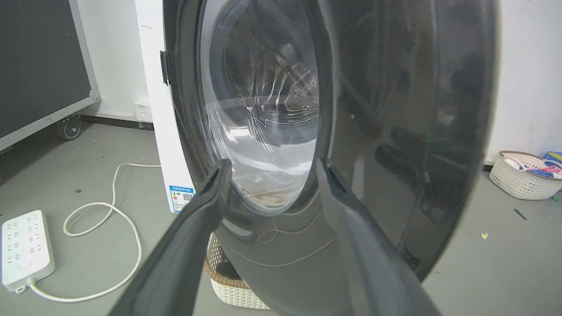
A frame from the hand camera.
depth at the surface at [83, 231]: 60.2 cm
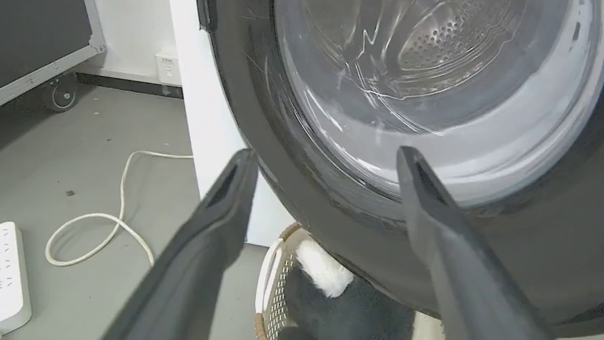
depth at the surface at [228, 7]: 39.2 cm
